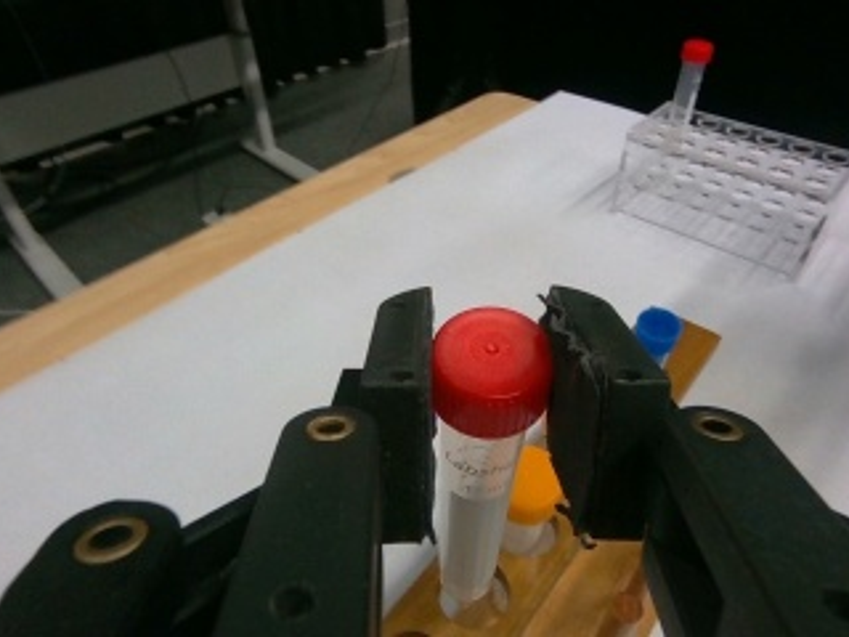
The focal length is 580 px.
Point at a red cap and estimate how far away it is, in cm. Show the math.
Pixel: (492, 359)
Edge pixels: (492, 309), (492, 436)
Span in pixels = 436 - 309 = 127 px
Real span ≈ 2.0 cm
Distance = focal length × real span / span in pixels = 580 × 2.0 / 127 = 9.1 cm
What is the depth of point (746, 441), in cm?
6.8
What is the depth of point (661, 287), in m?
0.42
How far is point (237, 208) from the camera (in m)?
1.70
